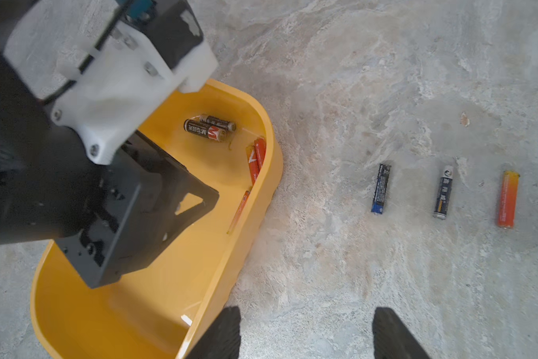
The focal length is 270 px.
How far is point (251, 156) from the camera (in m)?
0.27
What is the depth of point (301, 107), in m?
0.28
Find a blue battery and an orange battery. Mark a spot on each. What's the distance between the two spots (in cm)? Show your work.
Blue battery: at (379, 201), depth ≈ 23.6 cm
Orange battery: at (505, 220), depth ≈ 21.0 cm
Gap in the image plane ≈ 9.3 cm
Depth gap = 23.6 - 21.0 = 2.6 cm
Distance = √(gap in the image plane² + depth gap²) = √(9.3² + 2.6²) = 9.7 cm
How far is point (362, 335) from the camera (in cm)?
22.5
